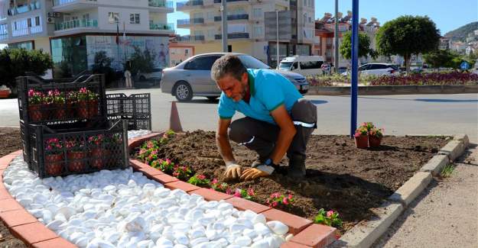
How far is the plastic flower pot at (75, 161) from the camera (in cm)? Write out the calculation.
Opposite edges: (76, 151), (76, 172)
Physical span ~ 20.4 cm
Apparent span = 172 - 151 = 21 px
Focal length ~ 450 px
Distance from the camera = focal length * physical span / apparent span = 450 * 20.4 / 21 = 437.1 cm
